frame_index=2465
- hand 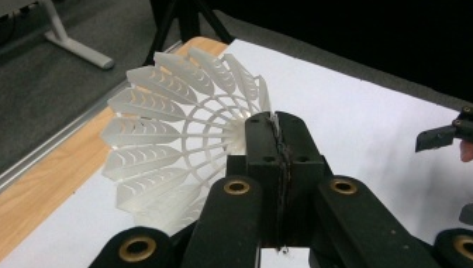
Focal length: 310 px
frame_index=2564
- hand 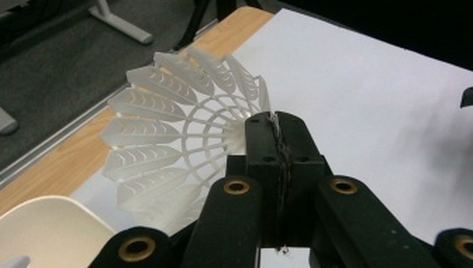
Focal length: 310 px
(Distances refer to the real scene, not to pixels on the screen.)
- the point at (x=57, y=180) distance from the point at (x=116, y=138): 0.3m
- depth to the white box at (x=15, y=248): 0.2m
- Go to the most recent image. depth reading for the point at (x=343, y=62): 0.5m
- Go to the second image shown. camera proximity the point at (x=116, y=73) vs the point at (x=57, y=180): The point at (x=57, y=180)
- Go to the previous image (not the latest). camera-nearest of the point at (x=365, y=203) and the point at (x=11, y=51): The point at (x=365, y=203)
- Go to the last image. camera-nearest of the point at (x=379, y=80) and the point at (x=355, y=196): The point at (x=355, y=196)
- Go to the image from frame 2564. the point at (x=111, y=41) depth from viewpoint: 1.6m
